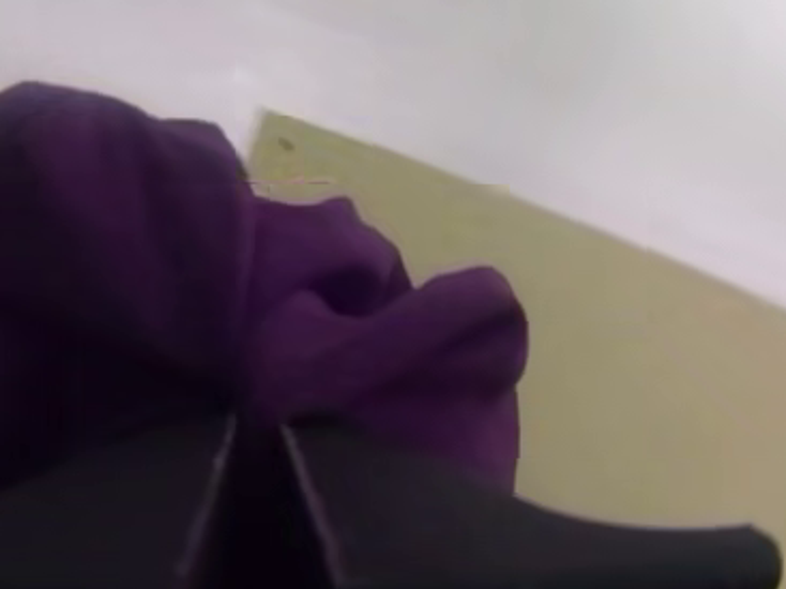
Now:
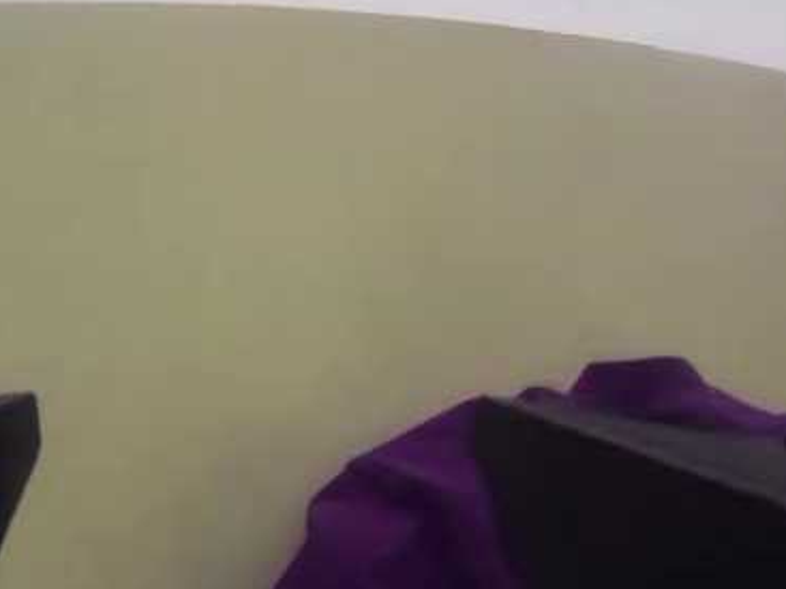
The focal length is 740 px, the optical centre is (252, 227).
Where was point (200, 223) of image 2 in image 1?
[695, 492]
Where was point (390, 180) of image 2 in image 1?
out of view
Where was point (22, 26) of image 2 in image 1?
[586, 255]
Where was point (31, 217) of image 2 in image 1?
[595, 459]
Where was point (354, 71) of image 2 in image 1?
out of view
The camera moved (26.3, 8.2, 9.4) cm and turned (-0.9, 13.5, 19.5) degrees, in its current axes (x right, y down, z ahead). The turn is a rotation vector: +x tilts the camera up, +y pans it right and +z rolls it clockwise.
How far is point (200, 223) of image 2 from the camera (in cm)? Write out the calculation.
Same point in image 1: (695, 492)
Lens distortion: too large to triangulate
Depth by eye ~ 38.1 cm
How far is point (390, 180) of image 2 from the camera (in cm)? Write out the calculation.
Same point in image 1: out of view, so can't triangulate
Depth by eye ~ 42.1 cm
